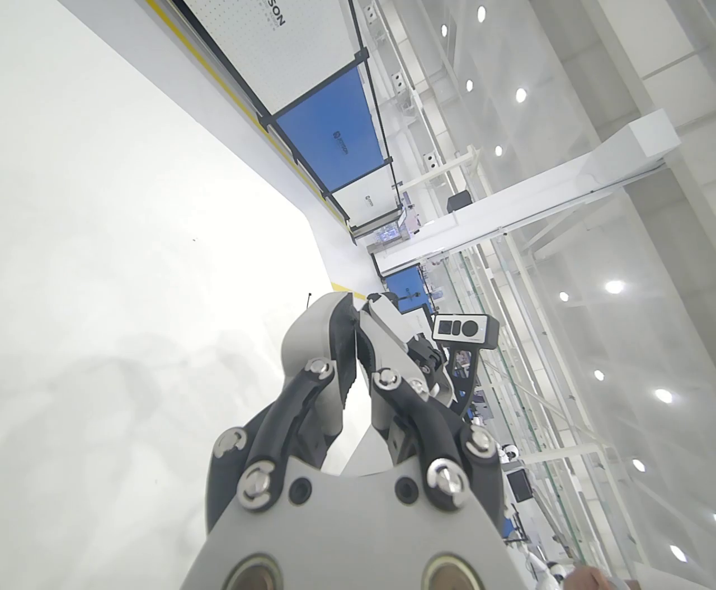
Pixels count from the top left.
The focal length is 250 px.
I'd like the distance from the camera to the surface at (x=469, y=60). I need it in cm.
I'd say 352.2 cm.

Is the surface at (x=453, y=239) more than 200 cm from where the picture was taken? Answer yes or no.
Yes.

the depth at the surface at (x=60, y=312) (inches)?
The camera is 6.3 in from the surface at (x=60, y=312).

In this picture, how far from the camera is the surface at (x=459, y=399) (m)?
Looks like 0.250 m.

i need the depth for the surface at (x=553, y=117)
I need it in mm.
I'd say 2861 mm.

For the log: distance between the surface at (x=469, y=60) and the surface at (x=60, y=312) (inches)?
roughly 201.2 in

